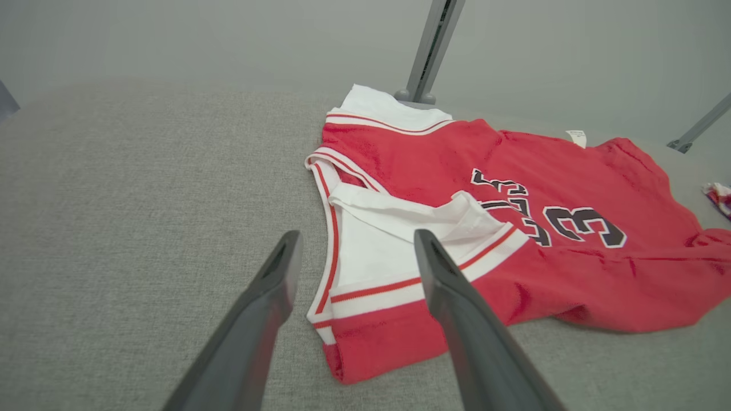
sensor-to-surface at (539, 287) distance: 17.7cm
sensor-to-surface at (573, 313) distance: 18.8cm
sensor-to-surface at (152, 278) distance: 16.5cm
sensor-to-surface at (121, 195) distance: 20.0cm
